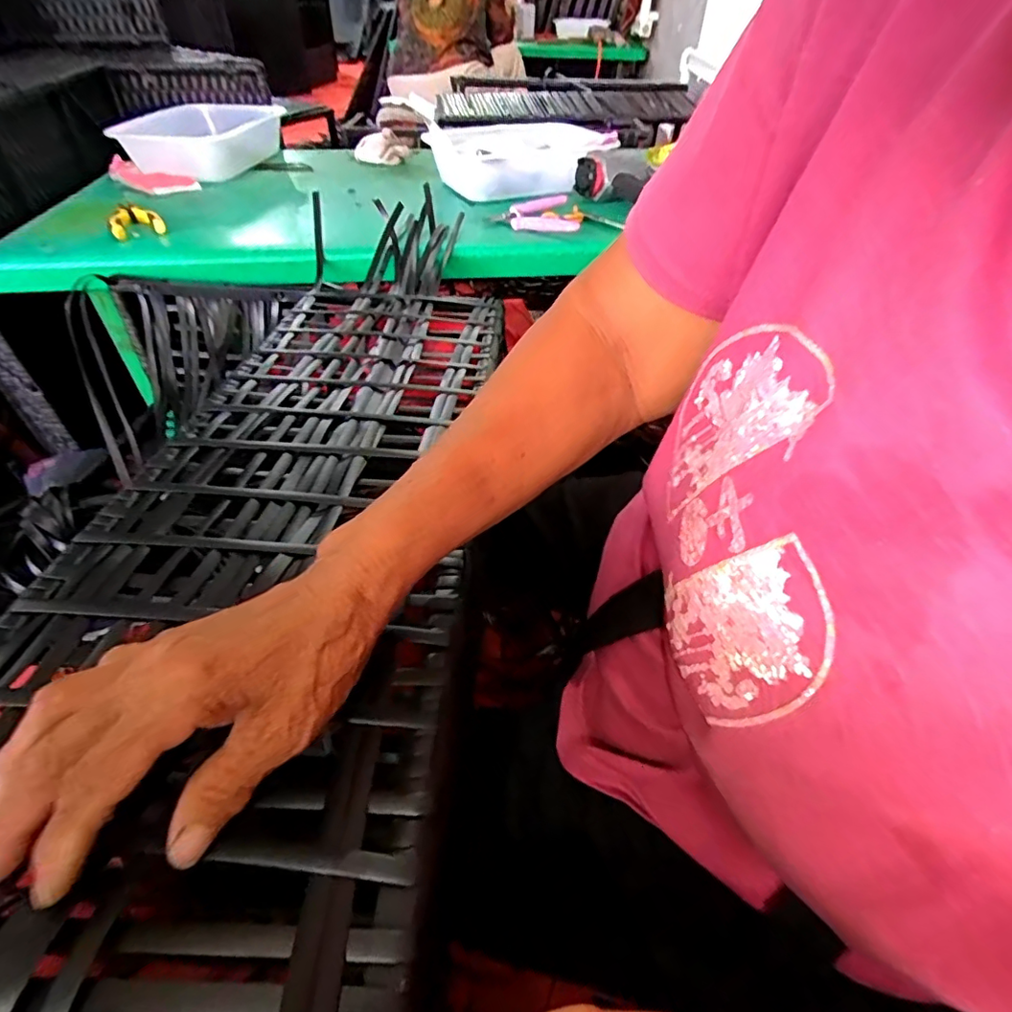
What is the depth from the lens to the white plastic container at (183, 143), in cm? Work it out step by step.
Edges: (104, 135), (280, 135)
Real size parallel to the image plane ≈ 30.2 cm
Apparent size = 280 - 104 = 176 px
Focal length ≈ 540 px
Depth = focal length × real size / apparent size = 540 × 30.2 / 176 = 92.7 cm
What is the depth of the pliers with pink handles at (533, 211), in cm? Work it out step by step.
Edges: (493, 219), (582, 214)
Real size parallel to the image plane ≈ 13.1 cm
Apparent size = √((582 - 493)² + (219 - 214)²) = 89 px
Depth = focal length × real size / apparent size = 540 × 13.1 / 89 = 79.5 cm
